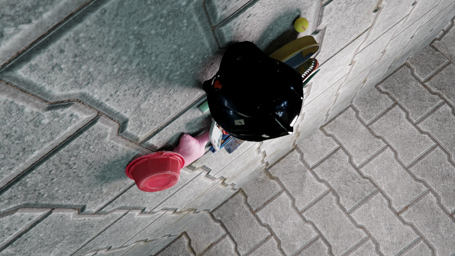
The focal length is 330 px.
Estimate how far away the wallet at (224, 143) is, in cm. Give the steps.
Edge pixels: (211, 151), (230, 134)
True size ≈ 10.7 cm
Apparent size = sqrt((230 - 211)^2 + (151 - 134)^2) = 25 px
Depth = focal length * true size / apparent size = 330 * 10.7 / 25 = 141.2 cm
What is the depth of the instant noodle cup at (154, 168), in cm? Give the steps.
Edge pixels: (127, 176), (184, 160)
True size ≈ 19.2 cm
Apparent size = sqrt((184 - 127)^2 + (176 - 160)^2) = 59 px
Depth = focal length * true size / apparent size = 330 * 19.2 / 59 = 107.4 cm
